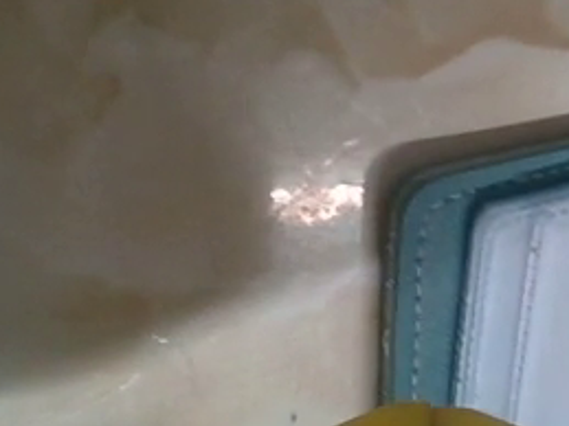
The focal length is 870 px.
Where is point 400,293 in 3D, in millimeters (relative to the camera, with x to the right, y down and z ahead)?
(15, 10, 111)

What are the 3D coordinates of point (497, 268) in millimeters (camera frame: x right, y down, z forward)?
(28, 7, 112)

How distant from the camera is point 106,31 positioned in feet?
0.28

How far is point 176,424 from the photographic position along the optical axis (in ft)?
0.37

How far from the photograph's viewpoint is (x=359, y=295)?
0.377 ft

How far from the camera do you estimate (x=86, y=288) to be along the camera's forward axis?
9.9 centimetres

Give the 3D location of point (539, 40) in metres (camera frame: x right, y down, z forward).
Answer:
(0.033, -0.022, 0.107)

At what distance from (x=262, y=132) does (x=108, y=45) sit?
0.065 ft

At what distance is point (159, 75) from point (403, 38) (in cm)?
2.8

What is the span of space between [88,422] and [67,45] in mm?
46

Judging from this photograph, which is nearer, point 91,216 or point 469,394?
point 91,216

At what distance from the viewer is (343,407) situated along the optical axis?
0.405 feet

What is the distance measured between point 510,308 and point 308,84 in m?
0.04

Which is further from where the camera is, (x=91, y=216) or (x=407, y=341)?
(x=407, y=341)

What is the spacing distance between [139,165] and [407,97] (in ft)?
0.11

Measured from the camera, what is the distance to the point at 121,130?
0.301ft

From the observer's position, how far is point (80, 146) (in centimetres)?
9.1

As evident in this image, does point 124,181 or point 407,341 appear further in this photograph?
point 407,341

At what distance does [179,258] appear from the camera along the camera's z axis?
0.10 meters

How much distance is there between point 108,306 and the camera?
101 millimetres
